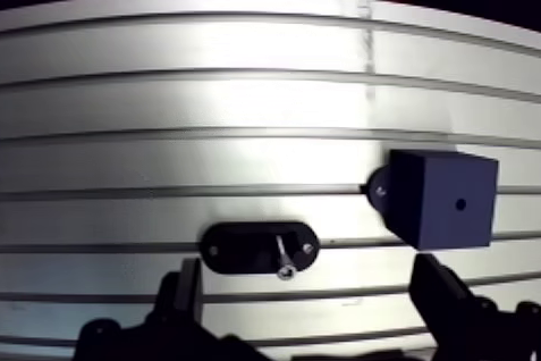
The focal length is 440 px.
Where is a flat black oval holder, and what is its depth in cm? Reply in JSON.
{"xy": [260, 249], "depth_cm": 36.8}
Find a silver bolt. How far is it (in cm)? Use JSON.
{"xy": [282, 254], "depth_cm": 36.3}
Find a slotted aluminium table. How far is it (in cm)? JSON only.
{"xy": [94, 136], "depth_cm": 36.0}
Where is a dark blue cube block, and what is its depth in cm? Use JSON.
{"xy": [444, 201], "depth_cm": 31.3}
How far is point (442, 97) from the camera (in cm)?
36.2
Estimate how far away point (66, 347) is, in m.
0.403
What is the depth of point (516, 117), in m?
0.370
